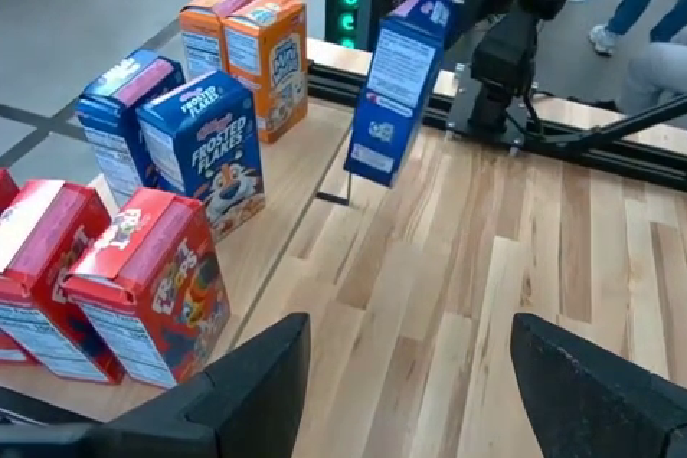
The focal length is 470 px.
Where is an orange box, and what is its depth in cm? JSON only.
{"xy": [267, 26], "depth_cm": 40.3}
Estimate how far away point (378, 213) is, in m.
0.649
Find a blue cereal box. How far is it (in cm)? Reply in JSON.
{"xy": [146, 75], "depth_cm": 33.6}
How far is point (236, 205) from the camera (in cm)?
39.6
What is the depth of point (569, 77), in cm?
256.0
